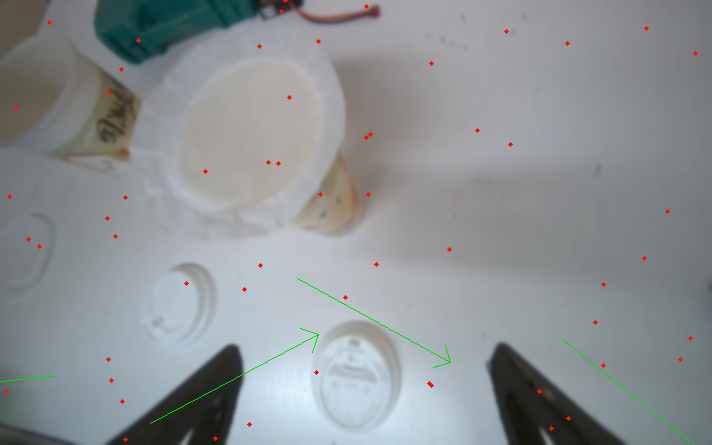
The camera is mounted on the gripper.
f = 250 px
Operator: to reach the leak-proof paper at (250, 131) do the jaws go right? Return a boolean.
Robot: false
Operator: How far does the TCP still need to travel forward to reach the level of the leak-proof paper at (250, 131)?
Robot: 8.0 cm
